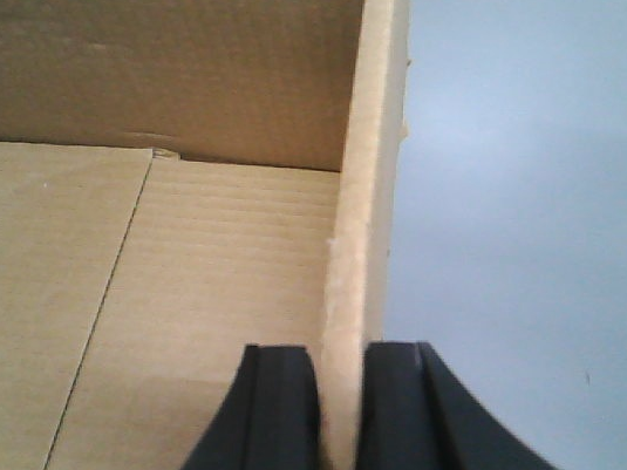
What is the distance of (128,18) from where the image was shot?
245mm

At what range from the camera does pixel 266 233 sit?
32.9 cm

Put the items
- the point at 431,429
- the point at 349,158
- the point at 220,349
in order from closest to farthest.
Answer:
the point at 431,429
the point at 349,158
the point at 220,349

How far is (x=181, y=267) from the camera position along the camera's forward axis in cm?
31.5

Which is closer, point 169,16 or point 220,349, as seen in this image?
point 169,16

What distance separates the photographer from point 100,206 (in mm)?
348

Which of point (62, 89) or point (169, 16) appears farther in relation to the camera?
point (62, 89)

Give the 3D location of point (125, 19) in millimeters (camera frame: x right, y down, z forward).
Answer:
(-78, -91, 246)

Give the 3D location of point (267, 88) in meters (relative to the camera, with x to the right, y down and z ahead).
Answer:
(-0.022, -0.070, 0.276)

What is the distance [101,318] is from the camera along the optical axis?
12.26 inches

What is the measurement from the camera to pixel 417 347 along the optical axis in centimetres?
10.2

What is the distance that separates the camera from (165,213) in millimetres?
337

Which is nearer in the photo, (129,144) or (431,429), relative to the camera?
(431,429)

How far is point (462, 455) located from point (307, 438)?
2.1cm

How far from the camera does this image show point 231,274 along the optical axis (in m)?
0.313

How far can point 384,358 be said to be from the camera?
0.097 m

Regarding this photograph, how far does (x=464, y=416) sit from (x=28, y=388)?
27.6cm

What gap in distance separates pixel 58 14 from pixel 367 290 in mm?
220

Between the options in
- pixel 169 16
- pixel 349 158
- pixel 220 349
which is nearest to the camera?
pixel 349 158

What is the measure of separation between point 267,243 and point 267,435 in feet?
0.809

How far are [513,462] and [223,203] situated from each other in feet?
0.914

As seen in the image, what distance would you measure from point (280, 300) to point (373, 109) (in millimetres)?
207

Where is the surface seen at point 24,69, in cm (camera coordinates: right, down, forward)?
(-14.6, -8.4, 29.9)
